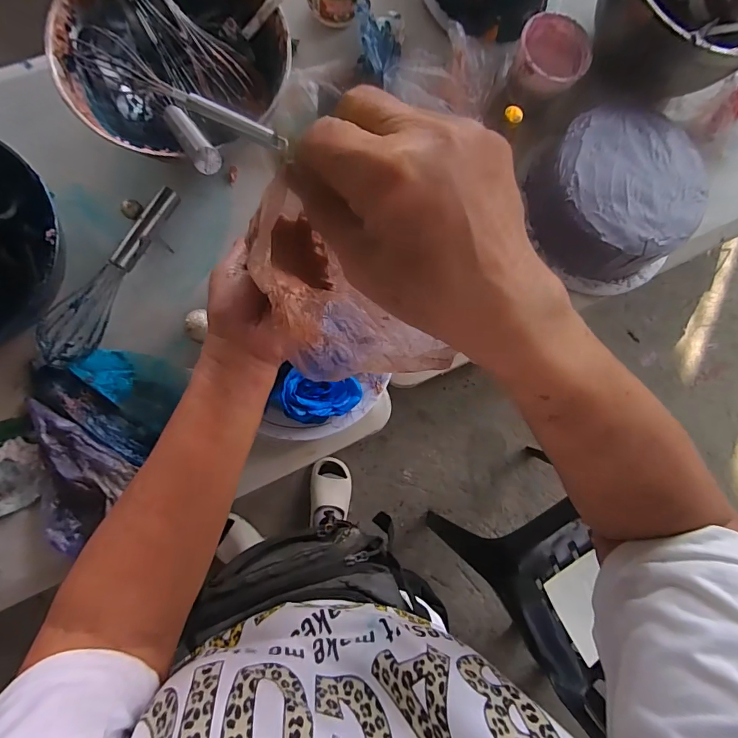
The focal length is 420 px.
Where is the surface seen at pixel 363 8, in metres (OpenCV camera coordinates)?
(-0.006, -0.429, 0.514)

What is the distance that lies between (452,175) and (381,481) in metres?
1.169

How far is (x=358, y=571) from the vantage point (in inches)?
17.28

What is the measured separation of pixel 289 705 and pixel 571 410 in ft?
0.683

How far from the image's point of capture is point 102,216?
0.532m

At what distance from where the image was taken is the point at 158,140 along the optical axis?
54.4 cm

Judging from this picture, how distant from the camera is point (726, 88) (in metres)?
0.602

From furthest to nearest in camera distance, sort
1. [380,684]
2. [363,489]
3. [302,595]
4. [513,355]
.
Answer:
[363,489] → [302,595] → [380,684] → [513,355]

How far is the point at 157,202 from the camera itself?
0.517 metres

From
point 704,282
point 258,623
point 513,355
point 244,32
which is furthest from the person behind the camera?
point 704,282

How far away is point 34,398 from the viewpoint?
49.2 centimetres

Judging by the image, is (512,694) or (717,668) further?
(512,694)

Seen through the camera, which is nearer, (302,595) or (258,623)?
(258,623)

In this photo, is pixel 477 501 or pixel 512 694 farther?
pixel 477 501

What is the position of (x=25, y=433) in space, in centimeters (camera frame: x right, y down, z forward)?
(-39.3, 7.5, 49.3)

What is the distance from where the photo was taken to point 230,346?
31.4cm

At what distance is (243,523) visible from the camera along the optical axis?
1.193 metres

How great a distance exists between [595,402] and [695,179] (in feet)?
1.724

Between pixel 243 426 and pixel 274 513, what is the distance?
3.209 ft

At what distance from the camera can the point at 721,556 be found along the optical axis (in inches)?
8.54

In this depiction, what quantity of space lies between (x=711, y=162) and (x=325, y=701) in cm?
85.8

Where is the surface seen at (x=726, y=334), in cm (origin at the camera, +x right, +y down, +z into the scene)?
(125.4, -12.0, 144.6)

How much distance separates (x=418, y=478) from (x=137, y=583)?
1.077m
